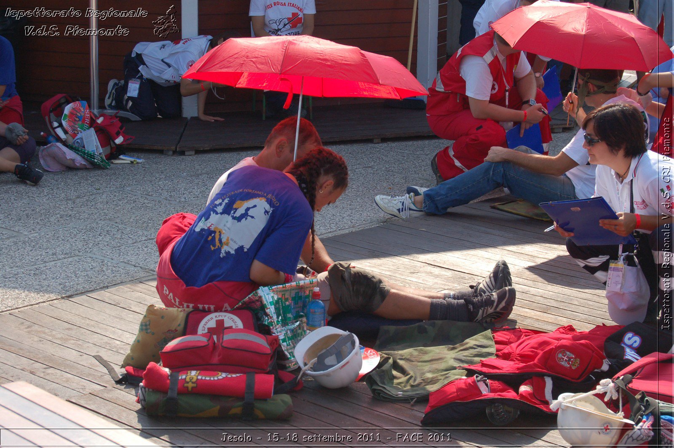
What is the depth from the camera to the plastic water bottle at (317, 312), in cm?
615.2
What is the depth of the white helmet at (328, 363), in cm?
574.6
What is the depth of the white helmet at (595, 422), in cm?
462.1
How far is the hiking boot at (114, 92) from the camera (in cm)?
1601.6
